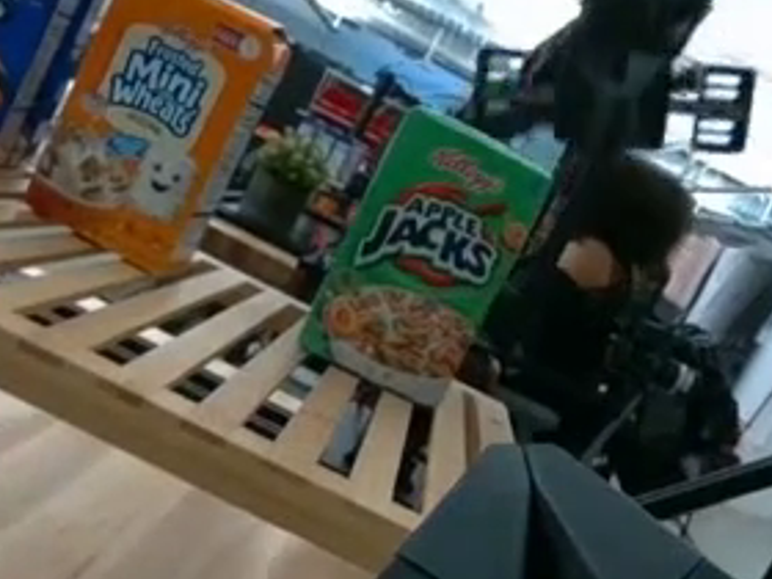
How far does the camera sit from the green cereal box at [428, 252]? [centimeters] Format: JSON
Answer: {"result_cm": 40.7}
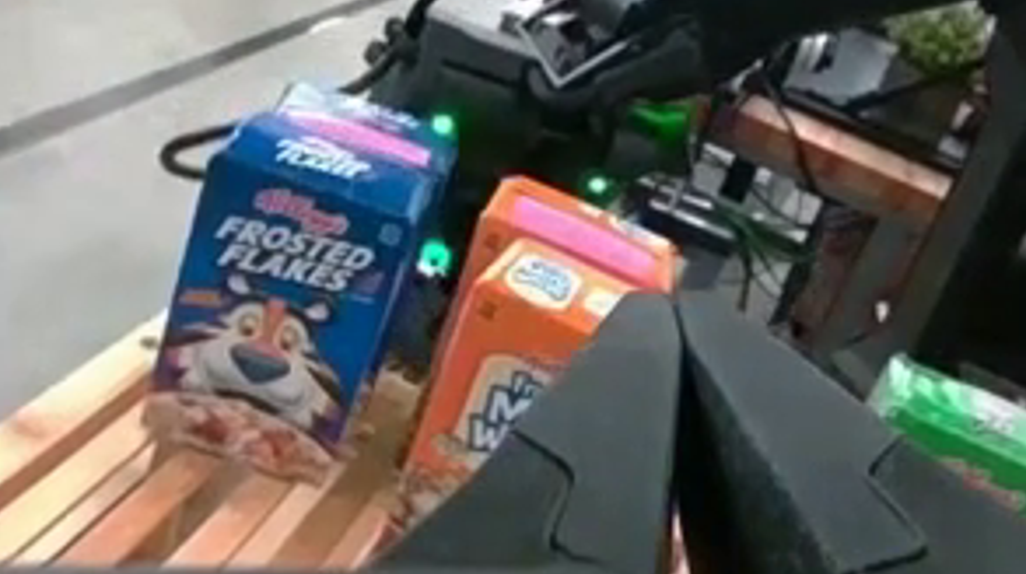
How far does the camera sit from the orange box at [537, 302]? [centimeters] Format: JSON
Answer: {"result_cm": 36.5}
